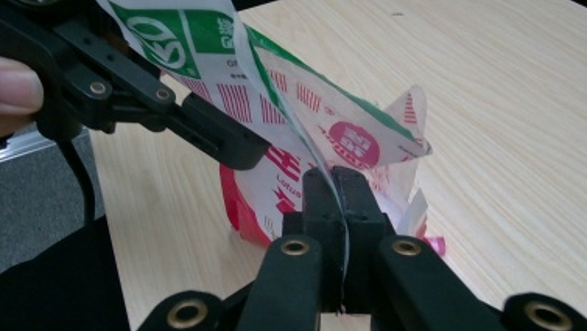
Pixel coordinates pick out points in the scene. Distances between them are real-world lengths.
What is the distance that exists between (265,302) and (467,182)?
0.841ft

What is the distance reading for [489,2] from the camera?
1.437 ft

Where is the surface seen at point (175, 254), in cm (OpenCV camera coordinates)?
(-8.5, 6.4, 24.2)

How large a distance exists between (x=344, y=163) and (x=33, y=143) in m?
1.340

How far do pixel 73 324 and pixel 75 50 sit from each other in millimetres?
254

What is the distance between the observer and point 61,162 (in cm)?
112.0

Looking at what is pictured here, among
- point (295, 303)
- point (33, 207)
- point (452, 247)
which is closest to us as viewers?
point (295, 303)

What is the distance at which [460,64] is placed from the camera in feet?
1.184

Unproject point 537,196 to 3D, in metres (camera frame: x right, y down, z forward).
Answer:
(0.191, 0.024, 0.258)

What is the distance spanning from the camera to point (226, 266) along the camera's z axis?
0.235 m

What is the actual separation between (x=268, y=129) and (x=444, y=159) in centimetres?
21.9

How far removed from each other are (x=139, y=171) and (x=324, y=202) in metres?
0.243

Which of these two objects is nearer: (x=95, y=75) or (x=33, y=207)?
(x=95, y=75)

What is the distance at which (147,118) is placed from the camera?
141 millimetres

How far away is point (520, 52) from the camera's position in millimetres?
371

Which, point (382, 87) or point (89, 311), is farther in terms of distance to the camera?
point (382, 87)

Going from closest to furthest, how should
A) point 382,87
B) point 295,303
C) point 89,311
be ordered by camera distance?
point 295,303 < point 89,311 < point 382,87

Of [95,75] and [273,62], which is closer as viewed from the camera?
[273,62]

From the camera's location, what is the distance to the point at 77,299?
29.5 centimetres

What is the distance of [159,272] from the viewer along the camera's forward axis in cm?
23.4

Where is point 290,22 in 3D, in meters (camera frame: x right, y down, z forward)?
(-0.003, -0.178, 0.423)

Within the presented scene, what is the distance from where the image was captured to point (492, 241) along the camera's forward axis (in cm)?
23.7

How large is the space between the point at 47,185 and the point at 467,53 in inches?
47.35
